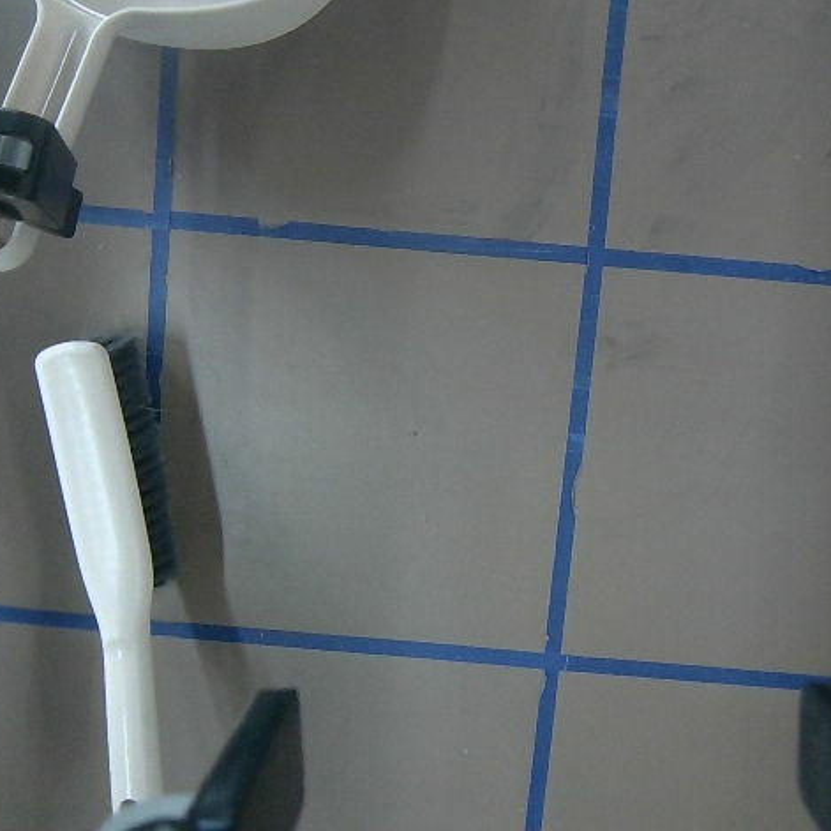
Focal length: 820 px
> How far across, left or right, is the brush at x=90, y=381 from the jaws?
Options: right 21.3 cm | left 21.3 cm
left 21.3 cm
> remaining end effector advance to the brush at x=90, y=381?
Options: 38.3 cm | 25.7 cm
25.7 cm
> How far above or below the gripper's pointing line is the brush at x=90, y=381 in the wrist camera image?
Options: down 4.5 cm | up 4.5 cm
up 4.5 cm
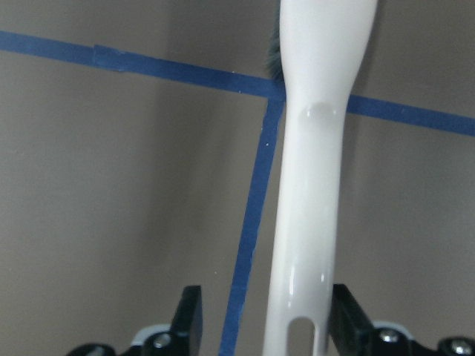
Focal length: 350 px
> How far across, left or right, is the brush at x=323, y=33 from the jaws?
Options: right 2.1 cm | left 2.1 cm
right 2.1 cm
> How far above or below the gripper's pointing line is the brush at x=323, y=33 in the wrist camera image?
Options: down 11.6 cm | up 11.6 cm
up 11.6 cm
